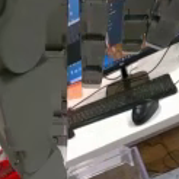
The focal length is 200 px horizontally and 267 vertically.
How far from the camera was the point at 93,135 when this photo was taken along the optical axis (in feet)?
2.16

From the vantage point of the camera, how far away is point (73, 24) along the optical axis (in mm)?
957

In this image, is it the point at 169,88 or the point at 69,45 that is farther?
the point at 69,45

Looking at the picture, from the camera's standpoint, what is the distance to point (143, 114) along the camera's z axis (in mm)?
594

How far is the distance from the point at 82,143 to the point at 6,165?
0.938 ft

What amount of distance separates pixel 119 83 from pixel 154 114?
0.37m

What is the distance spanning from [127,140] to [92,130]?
0.16 metres

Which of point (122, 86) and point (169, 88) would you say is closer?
point (169, 88)

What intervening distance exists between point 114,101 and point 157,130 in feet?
0.86

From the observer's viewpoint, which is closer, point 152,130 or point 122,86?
point 152,130

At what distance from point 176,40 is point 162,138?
1.03 meters

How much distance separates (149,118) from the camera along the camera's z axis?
0.60 metres

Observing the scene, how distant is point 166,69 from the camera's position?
938 millimetres

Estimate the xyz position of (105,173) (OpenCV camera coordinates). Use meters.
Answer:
(0.021, 0.084, 0.257)

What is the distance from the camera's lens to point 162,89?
0.71 m

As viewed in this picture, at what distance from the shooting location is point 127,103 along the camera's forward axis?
735 mm

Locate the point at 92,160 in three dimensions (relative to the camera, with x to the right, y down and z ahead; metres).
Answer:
(0.004, 0.071, 0.259)

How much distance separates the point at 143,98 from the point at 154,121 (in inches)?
5.80

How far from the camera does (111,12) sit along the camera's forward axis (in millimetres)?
918

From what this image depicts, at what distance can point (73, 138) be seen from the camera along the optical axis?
27.64 inches

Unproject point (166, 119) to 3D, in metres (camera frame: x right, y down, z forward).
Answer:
(0.219, 0.066, 0.568)

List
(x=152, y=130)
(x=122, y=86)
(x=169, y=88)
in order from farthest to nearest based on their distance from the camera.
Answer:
(x=122, y=86) > (x=169, y=88) > (x=152, y=130)

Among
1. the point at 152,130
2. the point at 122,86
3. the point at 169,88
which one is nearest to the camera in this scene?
the point at 152,130
